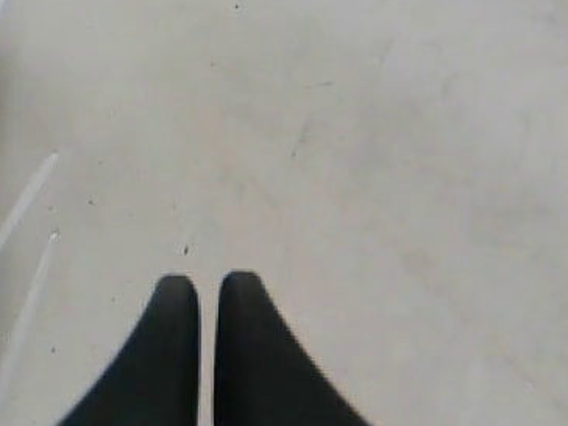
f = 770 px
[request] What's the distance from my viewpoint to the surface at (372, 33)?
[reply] Roughly 0.272m.
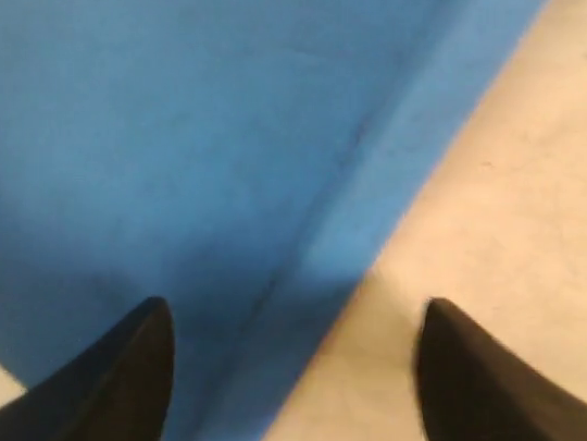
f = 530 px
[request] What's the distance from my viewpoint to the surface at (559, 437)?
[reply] Roughly 0.070m.
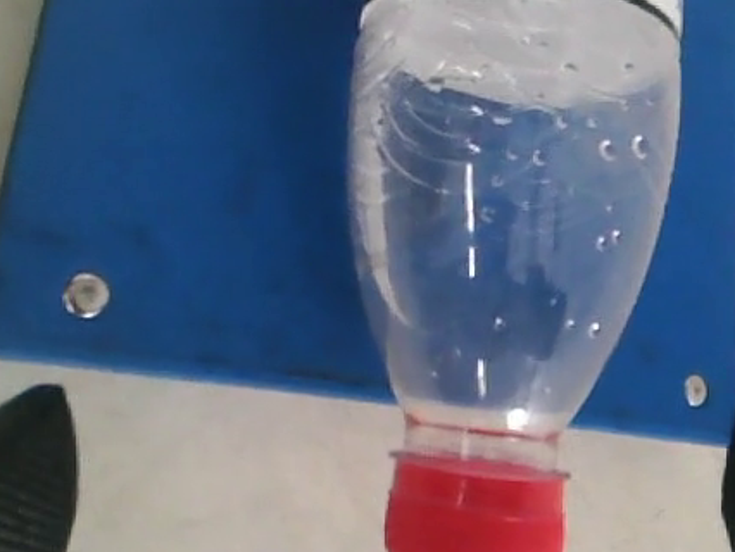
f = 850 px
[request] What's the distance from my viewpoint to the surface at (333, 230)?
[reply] Roughly 0.184m.
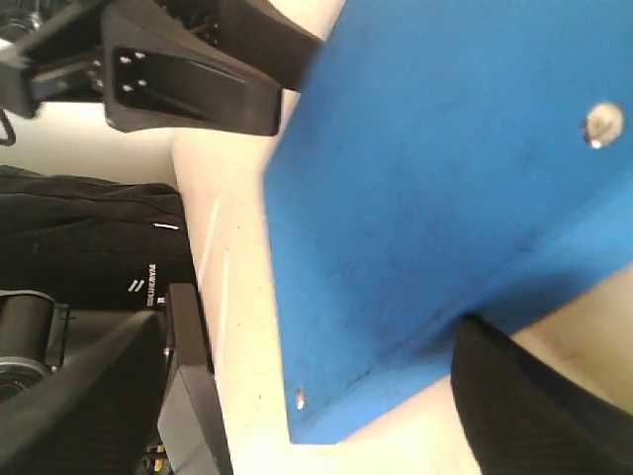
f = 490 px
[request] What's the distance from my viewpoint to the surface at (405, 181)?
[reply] Roughly 0.144m.
